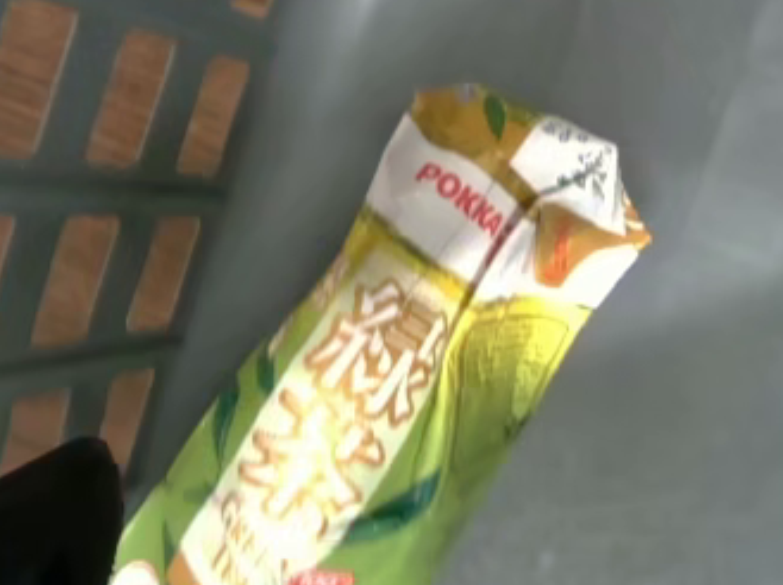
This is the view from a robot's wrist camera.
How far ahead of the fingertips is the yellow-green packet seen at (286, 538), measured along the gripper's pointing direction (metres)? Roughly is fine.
0.03 metres
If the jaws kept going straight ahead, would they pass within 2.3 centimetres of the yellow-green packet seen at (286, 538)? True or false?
False
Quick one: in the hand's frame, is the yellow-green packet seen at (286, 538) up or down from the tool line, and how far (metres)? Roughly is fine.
Down: 0.04 metres
